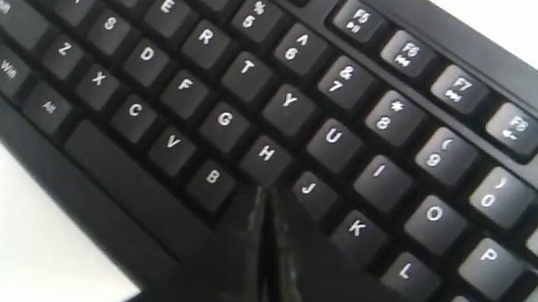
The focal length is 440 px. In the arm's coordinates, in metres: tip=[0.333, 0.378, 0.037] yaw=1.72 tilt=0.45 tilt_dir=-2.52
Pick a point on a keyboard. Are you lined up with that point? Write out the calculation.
Keyboard: at (166, 62)
Going straight down, the gripper lands at: (283, 220)
Offset right in the picture ≈ -0.044 m
Offset up in the picture ≈ 0.054 m
Picture right, in the arm's axes = (cos(yaw), sin(yaw)) = (cos(1.72), sin(1.72)) = (-0.149, 0.989)
Picture up, in the arm's axes = (-sin(yaw), cos(yaw)) = (-0.989, -0.149)
Move = offset right * picture right + offset up * picture up = -0.044 * (-0.149, 0.989) + 0.054 * (-0.989, -0.149) = (-0.047, -0.052) m
New position = tip + move = (0.333, 0.378) + (-0.047, -0.052) = (0.286, 0.326) m
Length of the move = sqrt((-0.047)^2 + (-0.052)^2) = 0.070 m
Lined up (within 0.02 m)? 0.070 >= 0.02, so no
